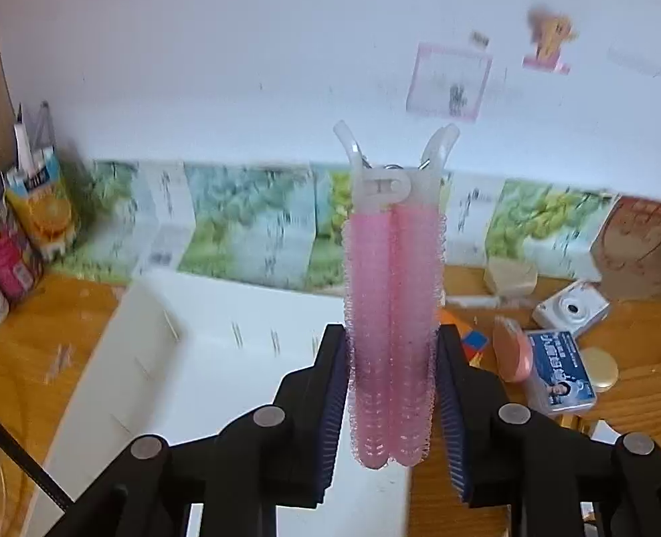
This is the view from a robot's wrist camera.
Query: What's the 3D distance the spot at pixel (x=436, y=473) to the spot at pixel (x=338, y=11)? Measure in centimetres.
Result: Approx. 40.9 centimetres
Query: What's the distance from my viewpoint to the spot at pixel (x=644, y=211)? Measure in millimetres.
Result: Approx. 420 millimetres
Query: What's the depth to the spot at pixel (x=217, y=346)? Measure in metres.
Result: Approx. 0.394 metres
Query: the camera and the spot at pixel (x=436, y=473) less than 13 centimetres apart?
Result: No
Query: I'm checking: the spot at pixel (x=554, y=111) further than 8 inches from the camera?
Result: Yes
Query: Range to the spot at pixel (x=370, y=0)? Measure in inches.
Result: Approx. 12.0 inches
